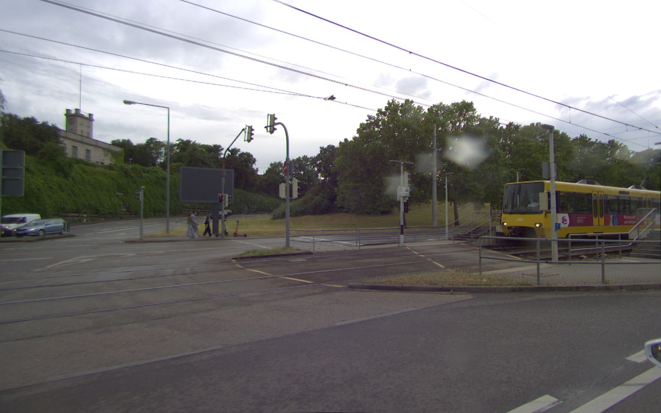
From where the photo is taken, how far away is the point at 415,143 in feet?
128

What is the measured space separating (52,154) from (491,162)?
59.9 m

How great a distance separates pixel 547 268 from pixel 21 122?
223 ft

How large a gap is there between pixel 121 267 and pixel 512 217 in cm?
1884

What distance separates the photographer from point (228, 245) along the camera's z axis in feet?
56.4

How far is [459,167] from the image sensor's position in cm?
4434

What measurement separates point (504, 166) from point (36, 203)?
195ft

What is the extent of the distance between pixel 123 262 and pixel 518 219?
61.7 feet

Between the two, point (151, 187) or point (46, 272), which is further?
point (151, 187)

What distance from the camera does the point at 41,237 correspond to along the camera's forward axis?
2255 centimetres

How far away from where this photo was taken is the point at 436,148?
47.8m

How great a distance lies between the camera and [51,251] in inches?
556

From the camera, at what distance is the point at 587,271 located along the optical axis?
8.01 meters

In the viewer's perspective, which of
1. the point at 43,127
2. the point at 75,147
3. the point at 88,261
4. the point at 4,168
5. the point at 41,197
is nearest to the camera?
the point at 88,261

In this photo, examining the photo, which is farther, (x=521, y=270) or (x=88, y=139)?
(x=88, y=139)

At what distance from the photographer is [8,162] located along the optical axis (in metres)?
21.4

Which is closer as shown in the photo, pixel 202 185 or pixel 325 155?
pixel 202 185

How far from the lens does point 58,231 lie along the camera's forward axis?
96.9ft

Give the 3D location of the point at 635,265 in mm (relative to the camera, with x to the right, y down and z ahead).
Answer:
(8395, 1504, 9409)

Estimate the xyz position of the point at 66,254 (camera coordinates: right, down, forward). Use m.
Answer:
(-10.18, 1.66, 12.92)

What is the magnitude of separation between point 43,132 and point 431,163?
57.8 meters

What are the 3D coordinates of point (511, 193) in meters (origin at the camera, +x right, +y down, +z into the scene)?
(10.88, -0.92, 20.74)

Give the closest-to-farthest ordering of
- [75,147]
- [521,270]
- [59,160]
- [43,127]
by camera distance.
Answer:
[521,270] → [59,160] → [43,127] → [75,147]
